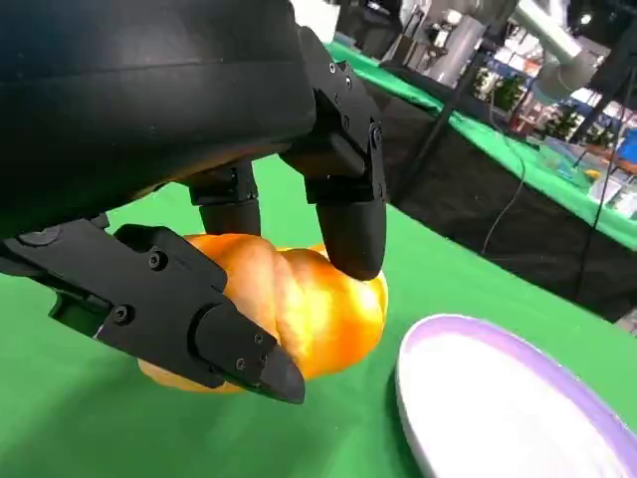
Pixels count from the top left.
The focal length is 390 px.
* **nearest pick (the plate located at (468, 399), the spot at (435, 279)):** The plate located at (468, 399)
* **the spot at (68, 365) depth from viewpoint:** 0.184 metres
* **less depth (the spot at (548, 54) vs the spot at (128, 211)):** The spot at (128, 211)
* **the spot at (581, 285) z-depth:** 0.920 metres
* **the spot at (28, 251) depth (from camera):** 0.066 metres
